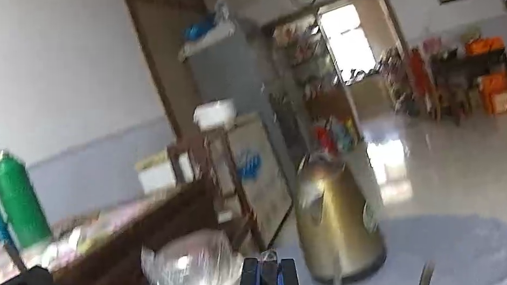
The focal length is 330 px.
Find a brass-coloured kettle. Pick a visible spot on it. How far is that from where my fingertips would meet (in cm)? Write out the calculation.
Where the fingertips would meet: at (266, 270), depth ≈ 12.9 cm
Brass-coloured kettle: at (338, 228), depth ≈ 55.0 cm
Ahead = object depth − fingertip depth = 55.0 − 12.9 = 42.1 cm
Right of the fingertips ≈ 12.6 cm
Down from the fingertips ≈ 4.7 cm
Total distance = √(ahead² + right² + down²) = √(42.1² + 12.6² + 4.7²) = 44.2 cm
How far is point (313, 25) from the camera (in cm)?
430.7
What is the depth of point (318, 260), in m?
0.58
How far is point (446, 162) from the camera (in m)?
2.52
